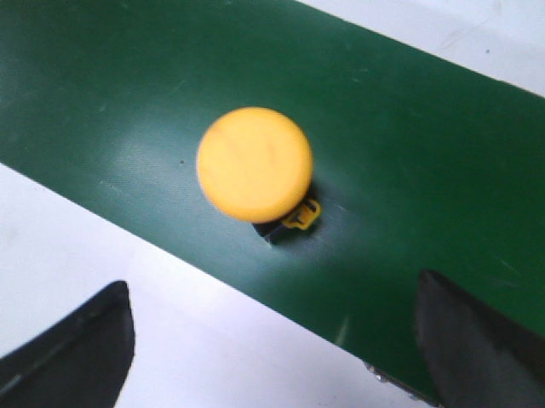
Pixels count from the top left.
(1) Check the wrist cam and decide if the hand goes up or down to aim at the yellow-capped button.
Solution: up
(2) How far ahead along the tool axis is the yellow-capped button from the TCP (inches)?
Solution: 1.2 in
